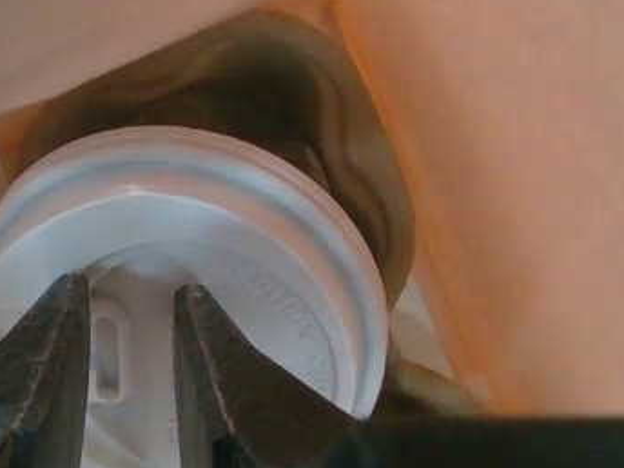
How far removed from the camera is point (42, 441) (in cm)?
8.1

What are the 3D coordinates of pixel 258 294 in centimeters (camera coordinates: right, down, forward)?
(-1.1, 1.2, 15.3)

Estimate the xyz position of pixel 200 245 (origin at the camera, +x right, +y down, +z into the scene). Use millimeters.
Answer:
(-22, 2, 149)

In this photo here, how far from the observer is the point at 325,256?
0.16 metres

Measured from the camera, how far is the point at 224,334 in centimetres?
11.5

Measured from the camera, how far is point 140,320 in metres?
0.15

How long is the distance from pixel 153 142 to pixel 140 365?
1.76 inches

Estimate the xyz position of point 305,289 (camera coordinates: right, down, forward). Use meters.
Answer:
(-0.002, 0.010, 0.152)

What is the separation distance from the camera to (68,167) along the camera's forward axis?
15.0 centimetres

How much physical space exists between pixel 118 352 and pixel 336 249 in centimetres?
4.7

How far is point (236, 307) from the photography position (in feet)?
0.51

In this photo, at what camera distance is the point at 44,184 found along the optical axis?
151 mm

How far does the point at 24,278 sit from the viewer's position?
0.493ft

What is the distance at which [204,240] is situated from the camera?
149mm
